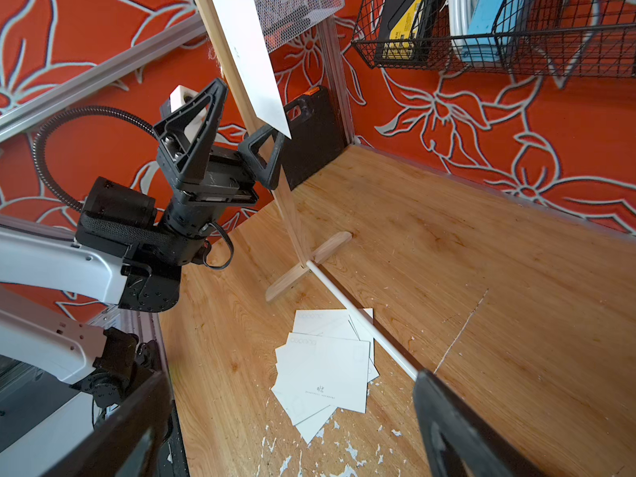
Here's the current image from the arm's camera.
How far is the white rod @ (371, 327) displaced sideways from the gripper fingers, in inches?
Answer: right 4.8 inches
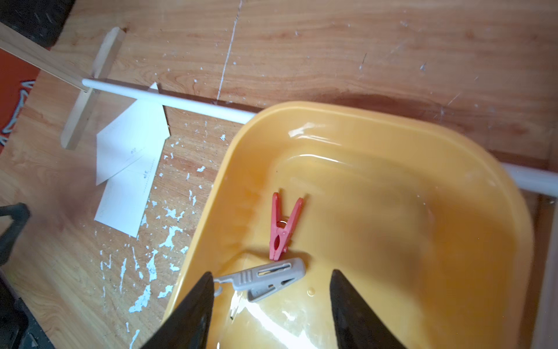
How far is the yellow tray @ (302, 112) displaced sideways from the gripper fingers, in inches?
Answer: right 0.8 inches
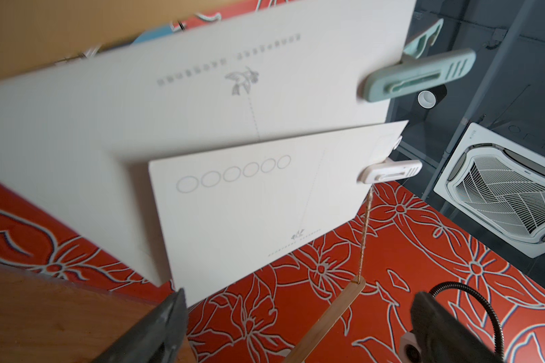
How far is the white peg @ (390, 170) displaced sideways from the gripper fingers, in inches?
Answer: right 2.6 inches
